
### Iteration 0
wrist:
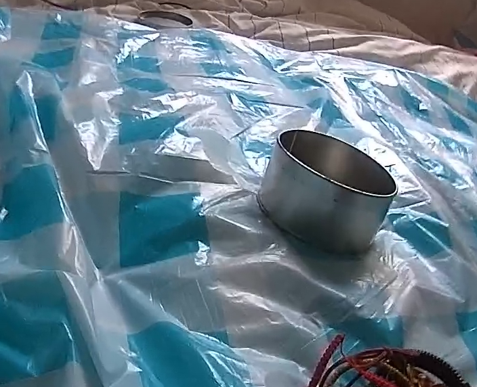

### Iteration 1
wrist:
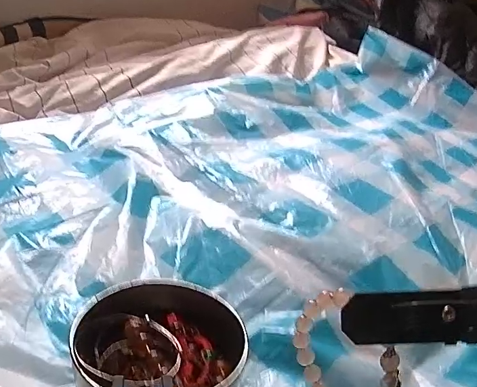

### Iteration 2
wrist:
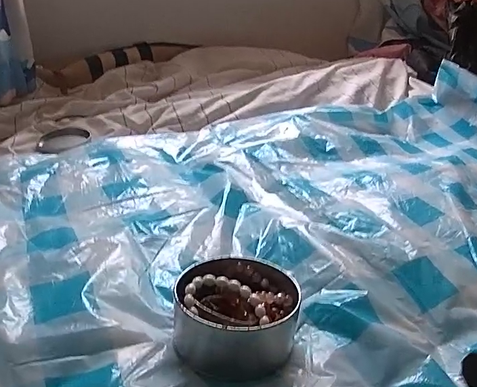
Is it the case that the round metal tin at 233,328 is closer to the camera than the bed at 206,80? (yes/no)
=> yes
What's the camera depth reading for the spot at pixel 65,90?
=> 92.2 cm
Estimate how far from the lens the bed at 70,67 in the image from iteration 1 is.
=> 78.0 cm
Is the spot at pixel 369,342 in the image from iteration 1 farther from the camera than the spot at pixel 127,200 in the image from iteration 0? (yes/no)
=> no
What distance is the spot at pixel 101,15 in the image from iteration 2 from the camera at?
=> 104.2 cm
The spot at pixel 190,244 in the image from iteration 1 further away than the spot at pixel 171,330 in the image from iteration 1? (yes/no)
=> yes
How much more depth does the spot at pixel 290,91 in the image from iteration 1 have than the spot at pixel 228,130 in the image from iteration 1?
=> 17.0 cm
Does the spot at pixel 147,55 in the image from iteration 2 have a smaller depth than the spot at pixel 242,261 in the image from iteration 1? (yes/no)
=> no
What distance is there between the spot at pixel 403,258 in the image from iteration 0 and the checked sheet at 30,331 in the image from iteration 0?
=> 26.2 cm
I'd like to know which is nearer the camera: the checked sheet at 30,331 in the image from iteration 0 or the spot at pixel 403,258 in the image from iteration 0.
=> the checked sheet at 30,331 in the image from iteration 0
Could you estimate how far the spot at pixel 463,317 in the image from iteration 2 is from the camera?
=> 34.8 cm
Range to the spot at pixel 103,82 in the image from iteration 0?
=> 41.6 cm
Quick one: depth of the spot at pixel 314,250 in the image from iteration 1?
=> 34.5 cm
